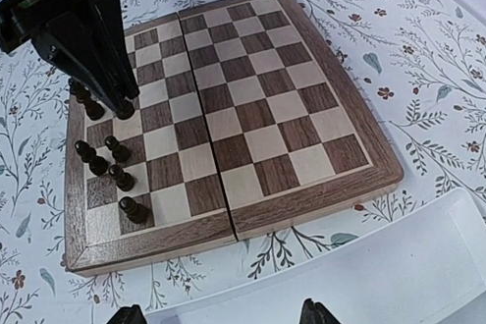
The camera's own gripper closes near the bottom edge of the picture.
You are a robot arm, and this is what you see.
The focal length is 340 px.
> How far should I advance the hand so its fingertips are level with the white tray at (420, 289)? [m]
Approximately 0.081 m.
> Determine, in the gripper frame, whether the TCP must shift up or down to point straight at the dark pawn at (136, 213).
In gripper coordinates, the vertical direction toward the dark pawn at (136, 213) is down.
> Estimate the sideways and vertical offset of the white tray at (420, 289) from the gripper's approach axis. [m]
To line the gripper up with the white tray at (420, 289) in its own frame, it should move 0.157 m to the right and 0.099 m down.
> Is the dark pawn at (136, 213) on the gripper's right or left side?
Left, no doubt.
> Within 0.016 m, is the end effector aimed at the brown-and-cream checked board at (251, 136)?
No
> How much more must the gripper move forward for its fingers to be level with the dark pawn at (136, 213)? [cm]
14.6 cm.
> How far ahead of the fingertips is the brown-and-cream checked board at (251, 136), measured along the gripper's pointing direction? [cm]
That'd be 19.6 cm.
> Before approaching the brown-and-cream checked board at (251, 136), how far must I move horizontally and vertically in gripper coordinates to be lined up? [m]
Shift 0.030 m to the right and 0.022 m down.
